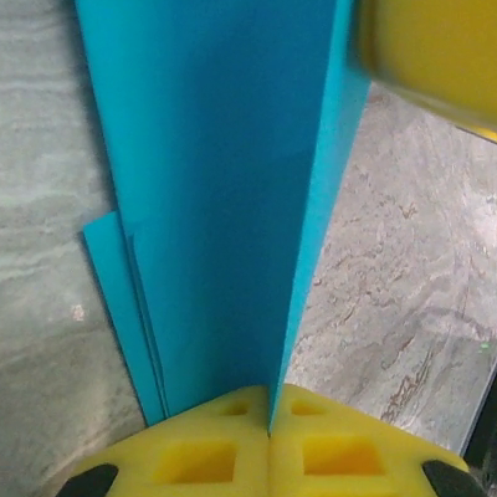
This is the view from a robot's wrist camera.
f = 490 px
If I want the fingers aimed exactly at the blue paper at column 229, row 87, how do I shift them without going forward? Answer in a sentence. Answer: I'd say 0.5 centimetres left and 6.1 centimetres up.
